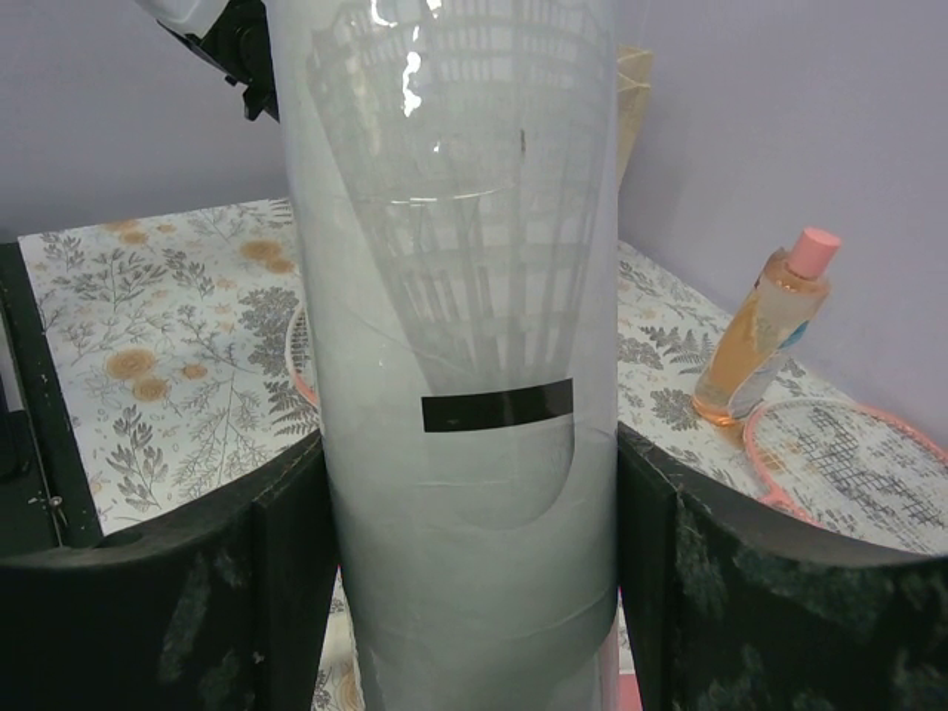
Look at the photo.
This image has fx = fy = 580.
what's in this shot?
A gripper with dark jaws holds a shiny pale cylindrical object with a black strip on it, over a plant-patterned surface with rackets and a pink-capped bottle behind.

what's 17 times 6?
102

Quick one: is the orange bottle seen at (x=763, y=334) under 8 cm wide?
yes

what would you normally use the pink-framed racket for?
Hitting a shuttlecock or ball in a game

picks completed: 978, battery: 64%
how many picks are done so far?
978 picks

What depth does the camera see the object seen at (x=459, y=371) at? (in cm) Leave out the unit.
9.1

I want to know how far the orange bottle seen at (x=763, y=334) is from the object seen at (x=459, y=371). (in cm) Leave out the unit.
48.7

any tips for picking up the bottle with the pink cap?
Grip the body, keep it upright

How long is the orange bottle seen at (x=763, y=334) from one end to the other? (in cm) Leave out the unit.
20.2

